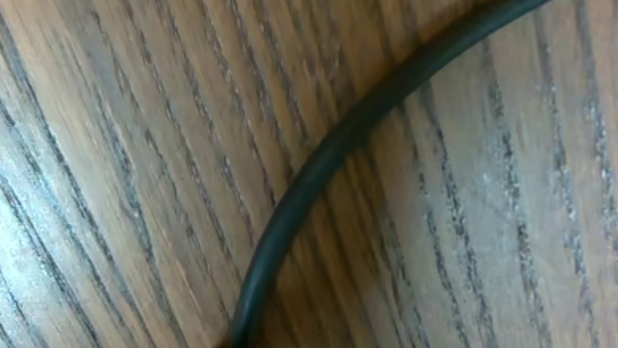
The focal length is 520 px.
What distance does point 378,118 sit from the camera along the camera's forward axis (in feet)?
0.255

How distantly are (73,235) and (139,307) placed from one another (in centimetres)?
1.7

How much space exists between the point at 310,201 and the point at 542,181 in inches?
1.41

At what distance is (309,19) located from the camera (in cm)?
7.3

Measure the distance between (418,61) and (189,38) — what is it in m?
0.032

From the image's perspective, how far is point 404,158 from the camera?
8.1 cm

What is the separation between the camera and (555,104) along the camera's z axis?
0.081 metres

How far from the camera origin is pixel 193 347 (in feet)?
0.298

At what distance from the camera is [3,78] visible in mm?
72

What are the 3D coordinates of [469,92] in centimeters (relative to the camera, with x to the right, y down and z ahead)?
(2.3, -1.2, 7.9)

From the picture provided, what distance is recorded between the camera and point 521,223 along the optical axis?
8.7 centimetres

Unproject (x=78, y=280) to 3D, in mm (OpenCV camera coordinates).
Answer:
(-40, 18, 84)

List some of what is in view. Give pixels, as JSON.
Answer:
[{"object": "cord", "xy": [369, 124]}]

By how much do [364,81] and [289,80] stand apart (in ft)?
0.035

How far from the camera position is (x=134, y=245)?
0.271 ft
